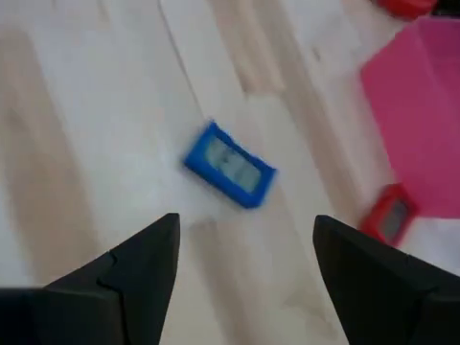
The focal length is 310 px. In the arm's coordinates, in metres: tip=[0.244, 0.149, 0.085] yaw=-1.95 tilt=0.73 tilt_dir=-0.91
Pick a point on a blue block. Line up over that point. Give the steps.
Blue block: pixel (219, 161)
Where the gripper would land: (170, 239)
Error right in the picture ≈ 0.029 m
Error up in the picture ≈ 0.052 m
Picture right, in the arm's axes = (cos(yaw), sin(yaw)) = (cos(-1.95), sin(-1.95)) = (-0.370, -0.929)
Picture up, in the arm's axes = (-sin(yaw), cos(yaw)) = (0.929, -0.370)
Move = error right × picture right + error up × picture up = 0.029 × (-0.370, -0.929) + 0.052 × (0.929, -0.370) = (0.038, -0.046) m
Target = tip + move = (0.244, 0.149) + (0.038, -0.046) = (0.282, 0.103) m
Length of the move = √(0.038² + (-0.046)²) = 0.060 m
Already lined up (within 0.02 m)? 0.060 ≥ 0.02, so no
